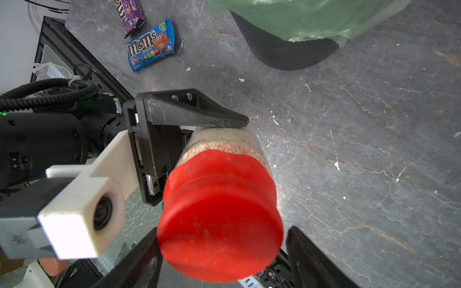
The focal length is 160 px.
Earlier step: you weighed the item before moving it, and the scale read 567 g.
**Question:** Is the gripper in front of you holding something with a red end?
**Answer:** Yes, it is.

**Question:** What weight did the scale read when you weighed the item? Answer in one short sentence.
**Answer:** The scale read 567 g.

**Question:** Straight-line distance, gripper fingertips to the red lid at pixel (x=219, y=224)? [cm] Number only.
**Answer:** 2.7

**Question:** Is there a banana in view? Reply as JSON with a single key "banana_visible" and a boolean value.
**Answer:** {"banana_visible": false}

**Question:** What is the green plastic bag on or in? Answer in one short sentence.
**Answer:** The green plastic bag is in the black bin, draped over its rim.

